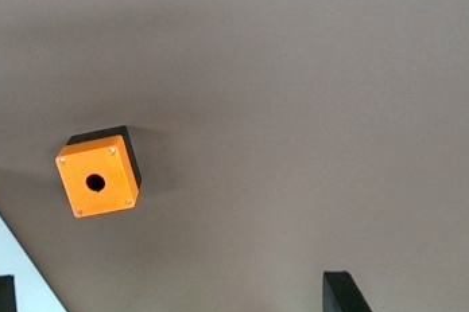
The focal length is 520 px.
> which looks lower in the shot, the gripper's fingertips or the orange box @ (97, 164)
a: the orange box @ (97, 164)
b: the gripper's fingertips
b
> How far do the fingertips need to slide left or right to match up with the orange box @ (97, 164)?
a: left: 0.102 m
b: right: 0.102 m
a
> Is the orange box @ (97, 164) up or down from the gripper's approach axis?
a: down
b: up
a
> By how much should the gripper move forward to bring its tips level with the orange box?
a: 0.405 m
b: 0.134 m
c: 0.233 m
a
